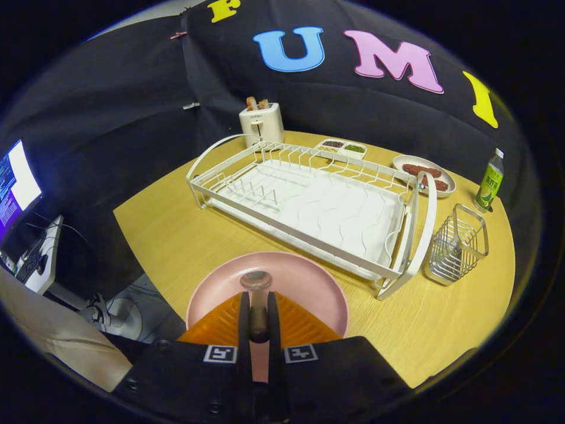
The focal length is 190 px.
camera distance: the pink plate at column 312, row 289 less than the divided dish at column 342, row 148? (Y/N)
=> Y
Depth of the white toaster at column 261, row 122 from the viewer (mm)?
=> 516 millimetres
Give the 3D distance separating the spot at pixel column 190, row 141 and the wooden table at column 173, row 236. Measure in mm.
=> 806 millimetres
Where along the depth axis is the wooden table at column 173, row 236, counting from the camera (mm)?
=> 340 millimetres
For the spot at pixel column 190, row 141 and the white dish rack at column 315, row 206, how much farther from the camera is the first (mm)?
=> 539 millimetres
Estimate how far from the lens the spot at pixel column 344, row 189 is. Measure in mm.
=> 399 millimetres
